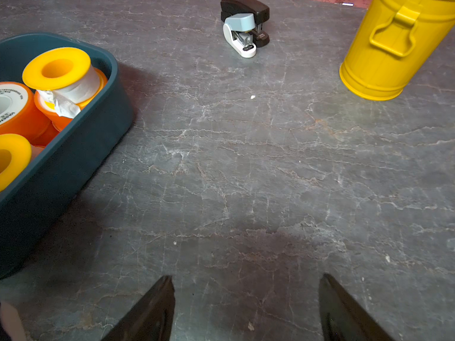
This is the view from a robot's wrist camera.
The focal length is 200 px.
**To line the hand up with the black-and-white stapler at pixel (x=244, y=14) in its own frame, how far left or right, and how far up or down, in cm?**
It's 0.2 cm to the left and 15.3 cm up.

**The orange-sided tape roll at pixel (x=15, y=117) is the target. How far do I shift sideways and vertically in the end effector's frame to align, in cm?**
The alignment correction needed for the orange-sided tape roll at pixel (x=15, y=117) in the end effector's frame is 22.3 cm to the left and 4.7 cm up.

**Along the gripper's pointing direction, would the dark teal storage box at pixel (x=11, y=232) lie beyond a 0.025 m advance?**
Yes.

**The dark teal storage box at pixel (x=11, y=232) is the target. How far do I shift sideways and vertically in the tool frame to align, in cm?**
The alignment correction needed for the dark teal storage box at pixel (x=11, y=232) in the tool frame is 18.6 cm to the left and 2.2 cm down.

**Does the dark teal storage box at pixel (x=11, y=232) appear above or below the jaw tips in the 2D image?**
In the 2D image, the dark teal storage box at pixel (x=11, y=232) is above the jaw tips.

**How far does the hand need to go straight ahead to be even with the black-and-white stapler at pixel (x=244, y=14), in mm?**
301 mm ahead.

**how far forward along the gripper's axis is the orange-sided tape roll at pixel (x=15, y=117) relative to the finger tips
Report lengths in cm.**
Roughly 13.1 cm ahead of the tips.

